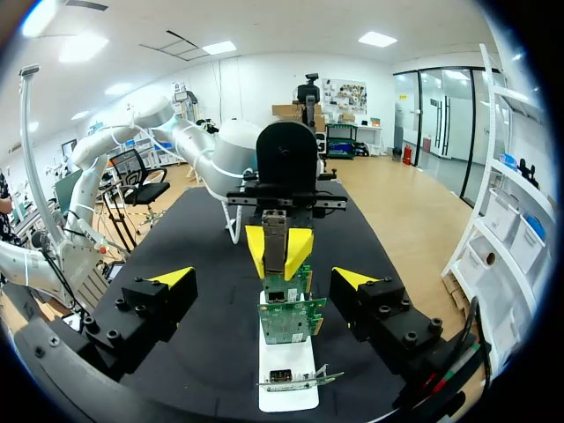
between the surface at (241, 109) and the surface at (234, 198) which is further from camera
Answer in a sentence. Depth comparison of the surface at (241, 109) and the surface at (234, 198): the farther is the surface at (241, 109).
In this picture, how far from the camera is the surface at (140, 83)? I need it in meters. Round it. Answer in a sentence. From the lens, the surface at (140, 83) is about 3.2 m away.
How much distance separates the camera from the surface at (389, 156)? I need it in meters. Round it. Answer in a sentence. The surface at (389, 156) lies at roughly 3.8 m from the camera.
Report the depth value at the surface at (411, 192). I need it in meters. Round it. Answer in a sentence. The surface at (411, 192) appears at a camera distance of 2.2 m.
From the camera, how far is the surface at (323, 58)? I need it in meters. Round it. Answer in a sentence. The distance between the lens and the surface at (323, 58) is 3.0 m.
